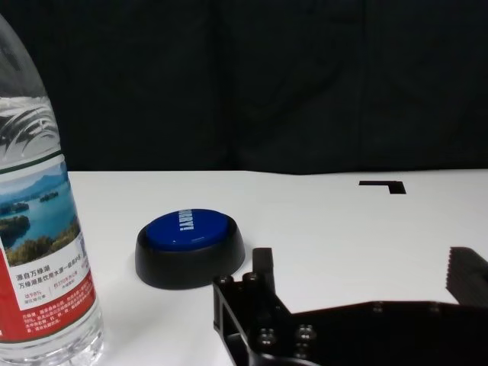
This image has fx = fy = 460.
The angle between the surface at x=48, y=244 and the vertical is 0 degrees.
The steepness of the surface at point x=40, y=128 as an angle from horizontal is 86 degrees.
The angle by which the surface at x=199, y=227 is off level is 14 degrees.
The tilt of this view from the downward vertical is 71 degrees.
